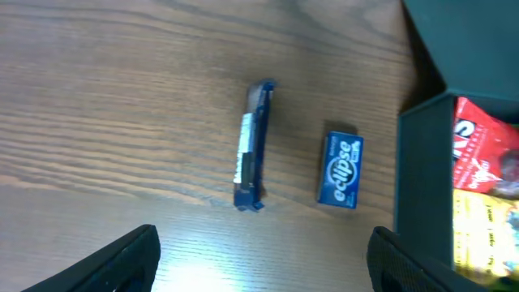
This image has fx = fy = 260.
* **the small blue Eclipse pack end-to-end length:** 3.0 inches
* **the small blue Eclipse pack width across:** 1.6 inches
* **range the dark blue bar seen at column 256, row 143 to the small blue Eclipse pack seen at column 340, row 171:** 3.6 inches
